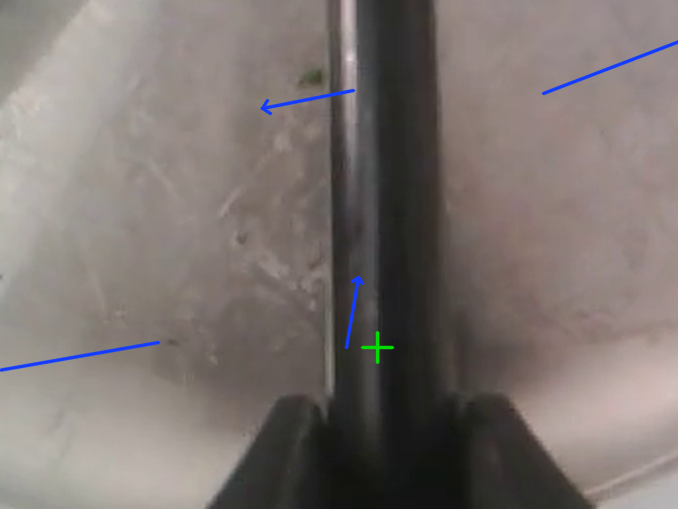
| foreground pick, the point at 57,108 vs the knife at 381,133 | the knife at 381,133 |
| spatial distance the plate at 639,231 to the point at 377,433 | 0.071 m |
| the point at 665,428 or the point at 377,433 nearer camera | the point at 377,433 |
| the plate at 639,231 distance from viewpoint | 0.161 m |
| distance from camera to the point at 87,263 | 0.161 m |
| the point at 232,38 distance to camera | 0.157 m |
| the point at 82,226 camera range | 0.160 m |
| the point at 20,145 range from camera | 0.158 m |
